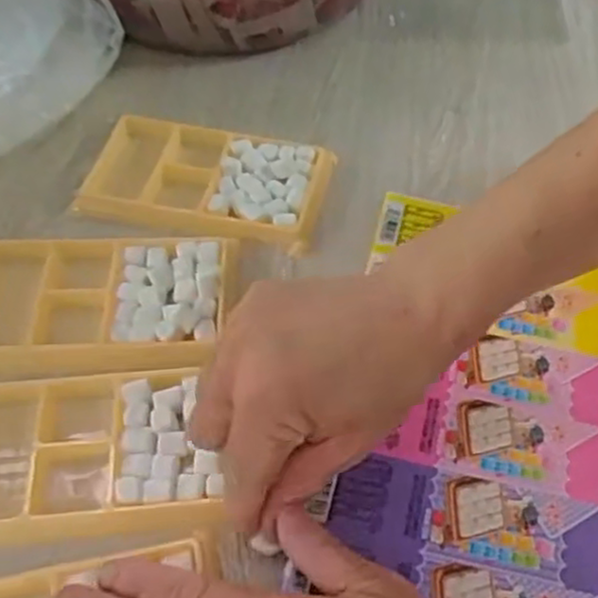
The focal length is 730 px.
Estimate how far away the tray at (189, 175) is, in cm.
42.1
